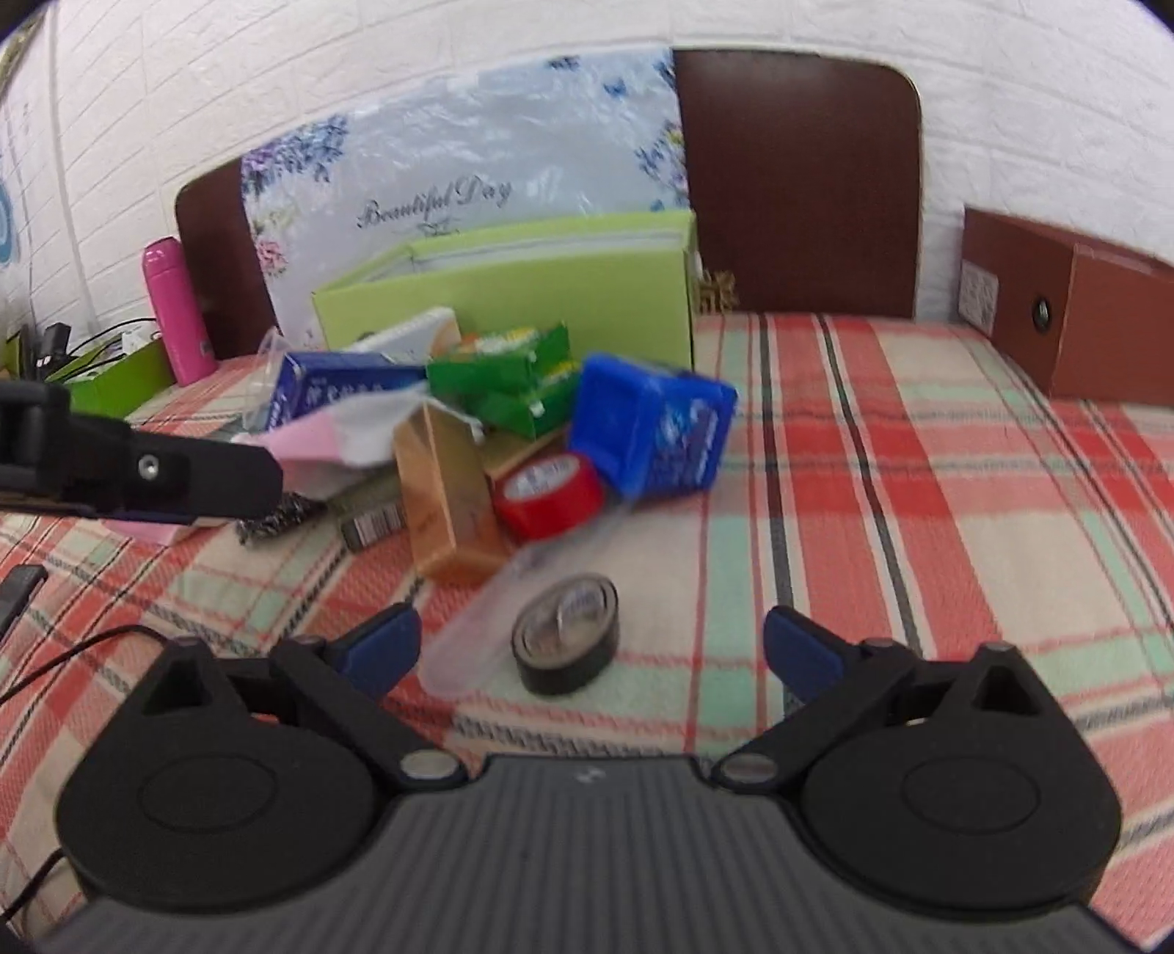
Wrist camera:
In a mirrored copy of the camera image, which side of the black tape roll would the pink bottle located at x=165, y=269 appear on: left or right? Right.
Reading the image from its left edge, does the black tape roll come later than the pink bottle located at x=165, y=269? Yes.
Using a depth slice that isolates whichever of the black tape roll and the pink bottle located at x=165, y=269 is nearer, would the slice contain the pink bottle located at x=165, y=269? No.
